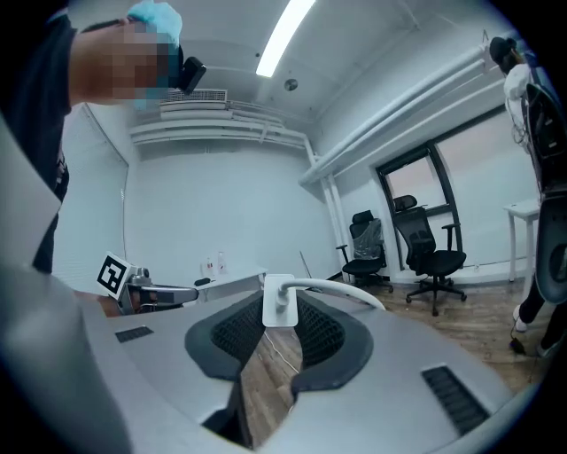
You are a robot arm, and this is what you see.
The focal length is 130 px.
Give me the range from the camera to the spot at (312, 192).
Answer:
Roughly 2785 millimeters.
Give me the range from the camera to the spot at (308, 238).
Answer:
Roughly 2519 millimeters.
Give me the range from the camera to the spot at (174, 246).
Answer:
Roughly 1576 millimeters.
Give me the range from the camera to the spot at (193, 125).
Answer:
Roughly 1437 millimeters.
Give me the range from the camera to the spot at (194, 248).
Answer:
Roughly 1688 millimeters.
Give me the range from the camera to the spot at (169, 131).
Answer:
Roughly 1372 millimeters.
